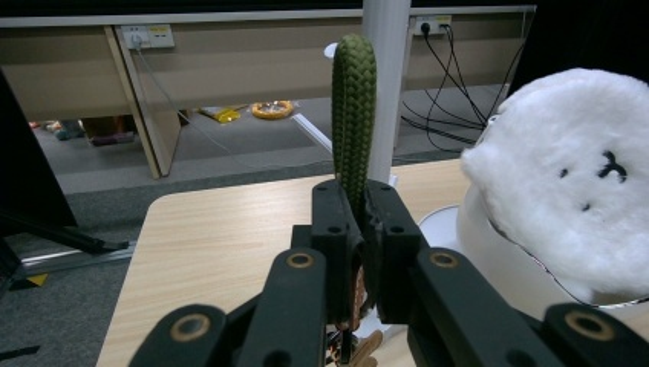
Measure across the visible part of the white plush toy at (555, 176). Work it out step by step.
Physical span ~ 13.0 cm
Edges: (555, 75), (555, 274)
Span in pixels = 274 - 75 = 199 px
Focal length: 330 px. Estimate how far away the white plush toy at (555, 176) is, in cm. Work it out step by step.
Depth = focal length * physical span / span in pixels = 330 * 13.0 / 199 = 21.6 cm
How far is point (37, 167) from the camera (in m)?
0.886
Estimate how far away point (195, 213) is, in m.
0.376
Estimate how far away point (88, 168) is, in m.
1.588
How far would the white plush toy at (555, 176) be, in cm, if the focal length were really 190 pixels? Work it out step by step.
Depth = focal length * physical span / span in pixels = 190 * 13.0 / 199 = 12.4 cm
